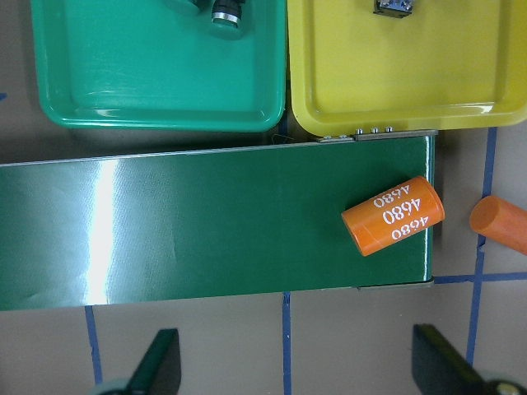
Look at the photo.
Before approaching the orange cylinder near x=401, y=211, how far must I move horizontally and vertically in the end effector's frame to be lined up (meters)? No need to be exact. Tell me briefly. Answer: Move 0.11 meters right and 0.03 meters up.
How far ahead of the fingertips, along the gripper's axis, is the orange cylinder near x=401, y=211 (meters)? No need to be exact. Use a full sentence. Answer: The remaining forward travel before the fingers are even with the orange cylinder near x=401, y=211 is 0.19 meters.
